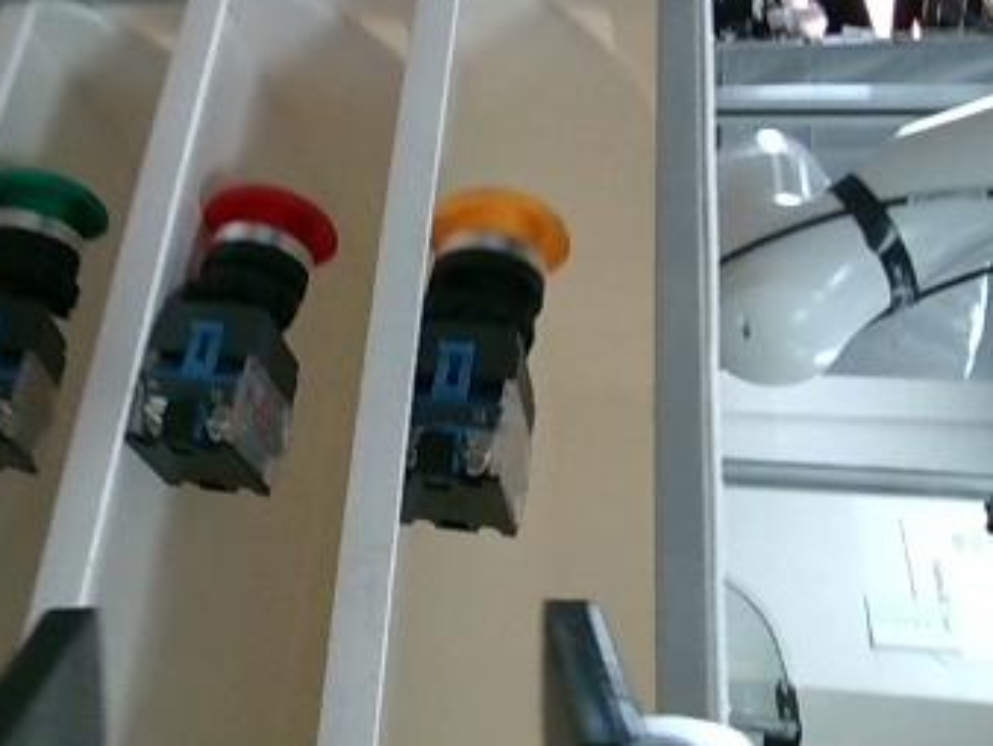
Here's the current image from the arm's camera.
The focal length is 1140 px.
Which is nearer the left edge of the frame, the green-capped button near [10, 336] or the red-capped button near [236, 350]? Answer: The green-capped button
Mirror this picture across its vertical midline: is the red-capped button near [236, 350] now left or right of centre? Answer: Right
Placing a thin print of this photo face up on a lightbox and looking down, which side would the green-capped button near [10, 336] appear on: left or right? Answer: Left
